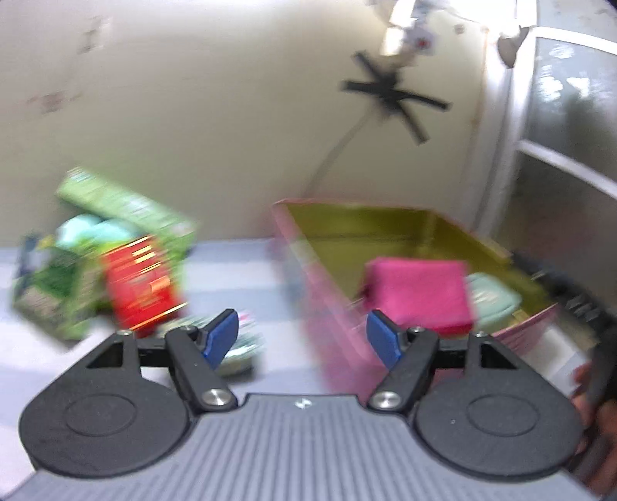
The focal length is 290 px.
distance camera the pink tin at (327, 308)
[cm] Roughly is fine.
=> The depth is 20 centimetres.
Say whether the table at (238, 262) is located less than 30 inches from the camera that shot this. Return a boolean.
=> True
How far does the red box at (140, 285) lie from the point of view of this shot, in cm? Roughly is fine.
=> I'd estimate 21 centimetres.
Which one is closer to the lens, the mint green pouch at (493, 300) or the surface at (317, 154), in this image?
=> It's the mint green pouch at (493, 300).
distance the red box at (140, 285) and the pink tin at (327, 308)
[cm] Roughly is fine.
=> Roughly 16 centimetres.
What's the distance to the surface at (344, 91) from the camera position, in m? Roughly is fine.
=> Looks like 0.34 metres.
